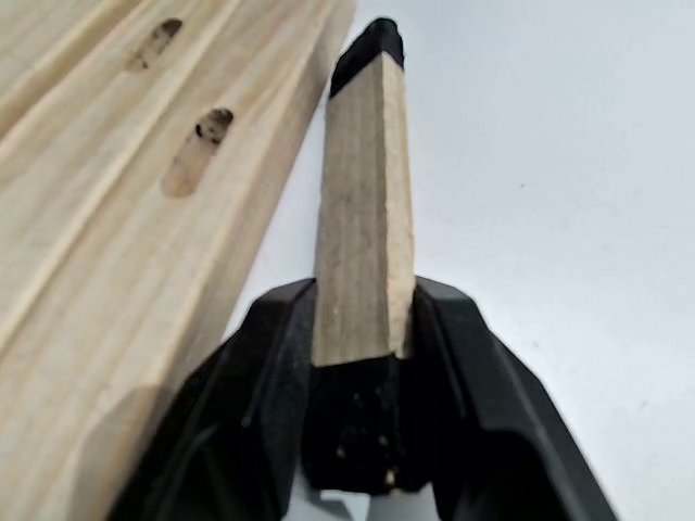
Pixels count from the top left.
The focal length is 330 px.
what is distance between the spot at pixel 497,243 and the crossbar located at 363,217
About 45 mm

I'm trying to tell which is farther from the camera, the spot at pixel 42,299 or the slotted legs located at 163,162.
The slotted legs located at 163,162

Pick the farther one: the spot at pixel 168,66 or the crossbar located at 363,217.
The spot at pixel 168,66

How far does the spot at pixel 497,243 lie from the point of view of this shot?
About 107 mm

depth of the spot at pixel 654,441
About 79 mm

is the spot at pixel 323,392 further away than 200 mm from cam
Return a boolean.
False

How far away from the viewer does the spot at pixel 101,450 sit?
About 68 mm

